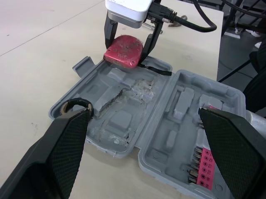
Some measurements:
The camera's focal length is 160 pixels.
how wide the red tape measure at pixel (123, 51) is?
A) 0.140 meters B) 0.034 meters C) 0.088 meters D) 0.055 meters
D)
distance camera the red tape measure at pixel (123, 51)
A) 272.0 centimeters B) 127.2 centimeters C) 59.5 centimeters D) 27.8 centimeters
D)
